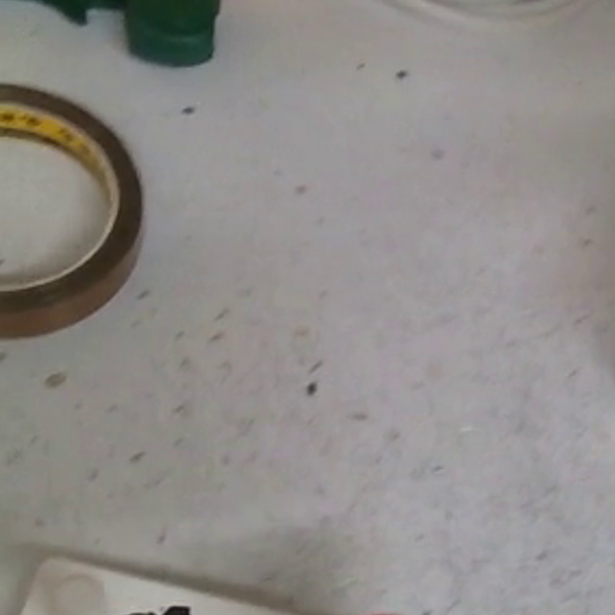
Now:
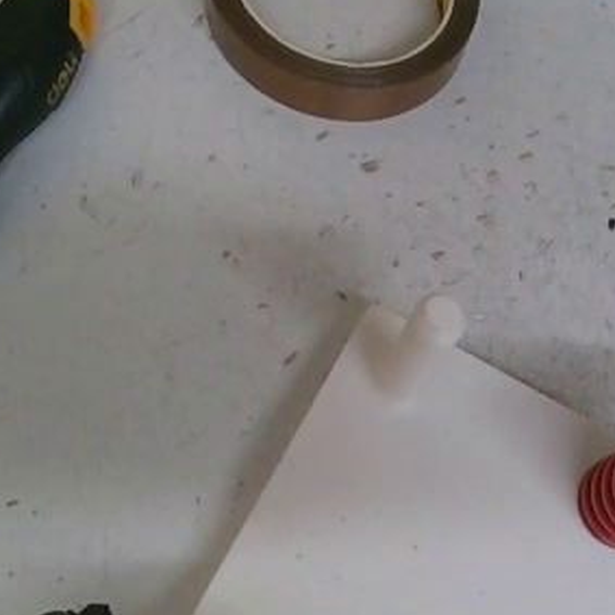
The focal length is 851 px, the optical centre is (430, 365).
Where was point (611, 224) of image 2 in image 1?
[311, 389]
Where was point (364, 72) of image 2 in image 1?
[31, 292]
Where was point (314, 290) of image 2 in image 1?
[7, 522]
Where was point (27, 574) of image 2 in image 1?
out of view
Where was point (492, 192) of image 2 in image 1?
[186, 381]
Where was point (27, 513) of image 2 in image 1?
out of view
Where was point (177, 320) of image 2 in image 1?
out of view
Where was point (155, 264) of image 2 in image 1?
out of view
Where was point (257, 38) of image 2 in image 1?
out of view
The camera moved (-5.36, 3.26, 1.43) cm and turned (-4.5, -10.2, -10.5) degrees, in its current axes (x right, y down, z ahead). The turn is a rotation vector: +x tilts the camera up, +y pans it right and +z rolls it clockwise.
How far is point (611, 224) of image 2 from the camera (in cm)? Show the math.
Match in image 1: (311, 389)
Lens distortion: small
With the camera's turn undone = (311, 389) rotated by (4.5, 10.2, 10.5) degrees = (466, 314)
Shift in x = 466 − 611 = -145 px
Pixels from centre = 466 − 430 = 36 px
Depth = (focal length × move right − pixels from centre × move ahead) ÷ shift = (851 × (-5.36) − 36 × 1.43) ÷ (-145) = (-4561.36 − 51.48) ÷ (-145) = -4612.84 ÷ (-145) = 31.8 cm
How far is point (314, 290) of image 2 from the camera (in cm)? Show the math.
Match in image 1: (7, 522)
Lens distortion: small
With the camera's turn undone = (7, 522) rotated by (4.5, 10.2, 10.5) degrees = (171, 385)
Shift in x = 171 − 314 = -143 px
Pixels from centre = 171 − 430 = -259 px
Depth = (focal length × move right − pixels from centre × move ahead) ÷ shift = (851 × (-5.36) − (-259) × 1.43) ÷ (-143) = (-4561.36 − (-370.37)) ÷ (-143) = -4190.99 ÷ (-143) = 29.3 cm
